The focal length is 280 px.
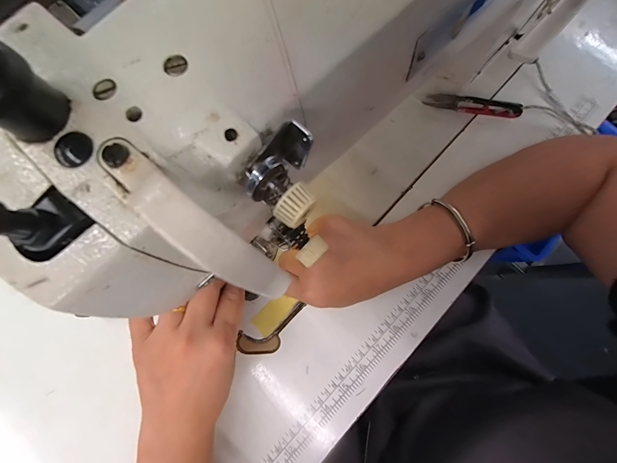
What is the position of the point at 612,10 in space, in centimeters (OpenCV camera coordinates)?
(40.2, -29.3, 37.0)

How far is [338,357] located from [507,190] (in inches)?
8.54

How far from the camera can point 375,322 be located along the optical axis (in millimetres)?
289

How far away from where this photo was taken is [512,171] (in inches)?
9.26

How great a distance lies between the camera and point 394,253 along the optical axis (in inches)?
9.27

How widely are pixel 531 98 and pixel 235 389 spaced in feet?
1.541

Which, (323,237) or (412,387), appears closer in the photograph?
(323,237)

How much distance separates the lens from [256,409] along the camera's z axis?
10.85 inches

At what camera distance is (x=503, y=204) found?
0.780ft

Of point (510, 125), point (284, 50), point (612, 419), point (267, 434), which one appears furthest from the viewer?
point (510, 125)

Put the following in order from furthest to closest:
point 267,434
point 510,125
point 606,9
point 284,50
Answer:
point 606,9
point 510,125
point 267,434
point 284,50

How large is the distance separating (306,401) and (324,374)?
3.0 cm

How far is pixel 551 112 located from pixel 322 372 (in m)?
0.383

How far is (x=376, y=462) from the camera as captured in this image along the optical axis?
0.376 meters

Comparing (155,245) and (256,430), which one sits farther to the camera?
(256,430)

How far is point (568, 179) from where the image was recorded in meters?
0.224

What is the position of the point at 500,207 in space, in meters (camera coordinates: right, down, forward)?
(0.164, -0.021, 0.238)

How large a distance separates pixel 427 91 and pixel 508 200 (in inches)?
6.18

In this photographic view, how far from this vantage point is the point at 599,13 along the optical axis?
1.308 feet

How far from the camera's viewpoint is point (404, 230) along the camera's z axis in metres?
0.244

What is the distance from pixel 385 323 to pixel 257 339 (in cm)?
13.2

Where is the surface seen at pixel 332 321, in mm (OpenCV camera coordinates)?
(25, 93, 290)
